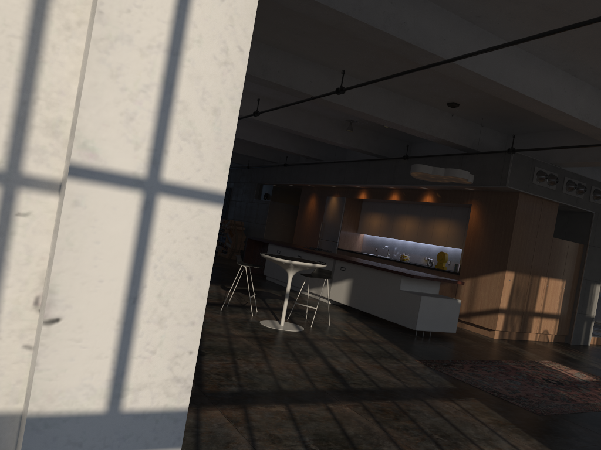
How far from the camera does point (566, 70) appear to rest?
263 inches

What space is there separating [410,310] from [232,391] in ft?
15.4

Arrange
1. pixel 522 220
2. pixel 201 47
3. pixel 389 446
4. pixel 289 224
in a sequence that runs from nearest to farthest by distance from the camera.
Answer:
1. pixel 201 47
2. pixel 389 446
3. pixel 522 220
4. pixel 289 224

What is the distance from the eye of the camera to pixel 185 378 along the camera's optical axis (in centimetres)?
147

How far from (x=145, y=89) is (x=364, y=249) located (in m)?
13.2

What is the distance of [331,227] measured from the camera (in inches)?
568

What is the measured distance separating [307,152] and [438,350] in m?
8.65

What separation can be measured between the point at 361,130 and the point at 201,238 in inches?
436

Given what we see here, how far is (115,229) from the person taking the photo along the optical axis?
1333 mm

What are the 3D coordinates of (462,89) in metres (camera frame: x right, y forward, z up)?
(2.19, 8.16, 2.31)

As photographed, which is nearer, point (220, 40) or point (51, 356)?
point (51, 356)

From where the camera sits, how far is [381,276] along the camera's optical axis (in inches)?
357

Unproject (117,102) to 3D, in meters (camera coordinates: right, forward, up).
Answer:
(-0.52, 1.31, 0.34)

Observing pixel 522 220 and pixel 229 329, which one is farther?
pixel 522 220

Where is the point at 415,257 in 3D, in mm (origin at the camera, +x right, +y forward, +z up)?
(2253, 12642, -516)

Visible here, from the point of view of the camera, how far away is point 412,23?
539 cm

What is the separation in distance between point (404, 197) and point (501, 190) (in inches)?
113

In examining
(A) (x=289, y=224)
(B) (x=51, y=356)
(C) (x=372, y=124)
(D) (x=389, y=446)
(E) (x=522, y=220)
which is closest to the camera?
(B) (x=51, y=356)

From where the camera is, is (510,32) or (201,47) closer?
(201,47)

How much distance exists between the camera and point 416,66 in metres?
7.49

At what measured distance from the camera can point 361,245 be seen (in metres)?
14.5

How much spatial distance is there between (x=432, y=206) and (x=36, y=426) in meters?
11.3

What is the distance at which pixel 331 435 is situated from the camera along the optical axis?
3578 millimetres
